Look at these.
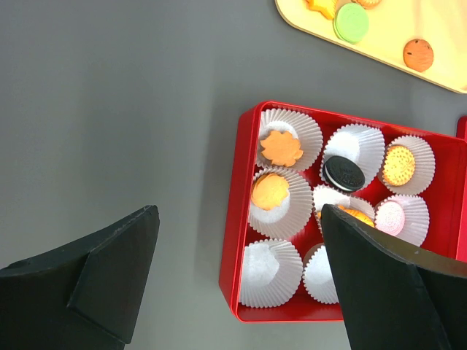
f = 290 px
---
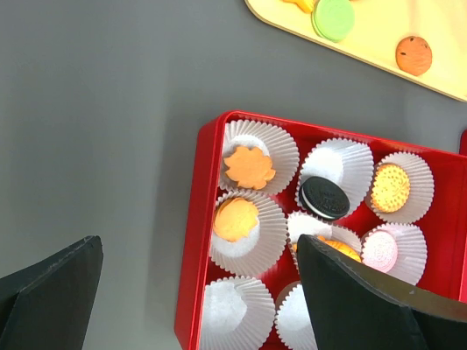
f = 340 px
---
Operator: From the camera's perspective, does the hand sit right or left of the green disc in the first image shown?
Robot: Left.
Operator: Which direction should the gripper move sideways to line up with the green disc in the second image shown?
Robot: Right.
